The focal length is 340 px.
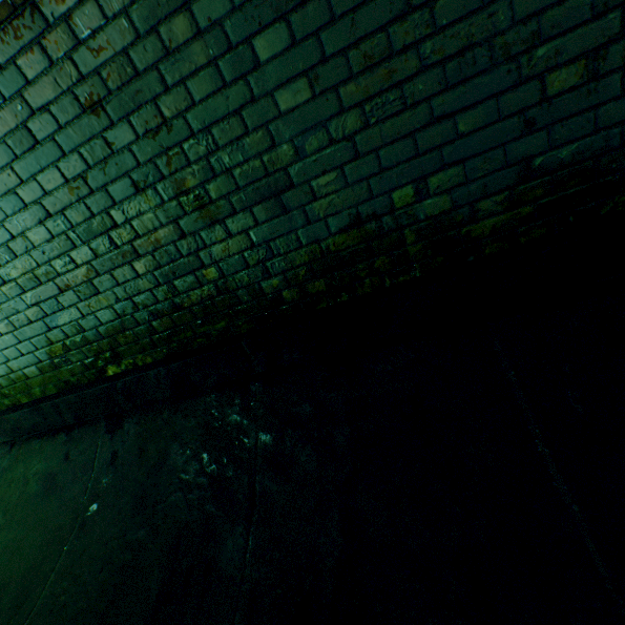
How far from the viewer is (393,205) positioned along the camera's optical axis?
154 centimetres

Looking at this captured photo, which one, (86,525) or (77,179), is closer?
(77,179)

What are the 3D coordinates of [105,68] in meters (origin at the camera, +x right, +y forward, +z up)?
(-0.85, 1.36, 1.00)

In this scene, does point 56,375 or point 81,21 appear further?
point 56,375

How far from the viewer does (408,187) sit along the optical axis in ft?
4.90

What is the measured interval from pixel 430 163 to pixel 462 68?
329mm

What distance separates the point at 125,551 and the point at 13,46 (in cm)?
237

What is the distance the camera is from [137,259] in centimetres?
183

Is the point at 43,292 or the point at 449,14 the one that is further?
the point at 43,292

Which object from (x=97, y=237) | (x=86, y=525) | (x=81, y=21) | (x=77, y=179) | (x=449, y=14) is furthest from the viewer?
(x=86, y=525)

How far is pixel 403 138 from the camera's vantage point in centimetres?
139

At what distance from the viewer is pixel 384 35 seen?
4.02ft

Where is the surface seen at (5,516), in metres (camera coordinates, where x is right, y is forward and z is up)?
(-2.13, 2.29, -1.41)

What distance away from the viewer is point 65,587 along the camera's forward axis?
1719mm

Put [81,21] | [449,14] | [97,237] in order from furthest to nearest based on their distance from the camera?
[97,237]
[81,21]
[449,14]

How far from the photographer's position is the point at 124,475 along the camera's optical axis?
6.72 ft

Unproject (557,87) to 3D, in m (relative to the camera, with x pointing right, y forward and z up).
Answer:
(0.90, 1.26, 0.83)

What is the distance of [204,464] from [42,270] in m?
1.47

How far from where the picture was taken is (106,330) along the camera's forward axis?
2136mm

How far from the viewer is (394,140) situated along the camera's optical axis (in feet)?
4.60

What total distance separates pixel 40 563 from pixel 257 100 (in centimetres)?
273

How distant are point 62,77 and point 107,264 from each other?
0.87 meters

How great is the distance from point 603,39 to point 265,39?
3.89 feet
